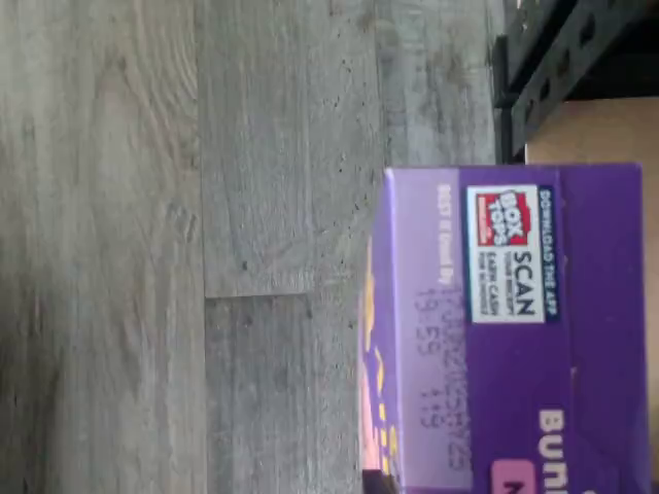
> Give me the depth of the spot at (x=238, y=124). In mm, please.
The spot at (x=238, y=124) sits about 485 mm away.
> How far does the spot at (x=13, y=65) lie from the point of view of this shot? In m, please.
The spot at (x=13, y=65) sits about 0.500 m away.
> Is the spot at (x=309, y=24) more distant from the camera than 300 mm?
Yep.
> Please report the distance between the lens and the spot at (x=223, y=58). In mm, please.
Close to 490 mm.
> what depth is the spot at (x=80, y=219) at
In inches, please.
19.1 in.
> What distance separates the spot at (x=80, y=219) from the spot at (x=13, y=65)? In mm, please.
Around 139 mm.
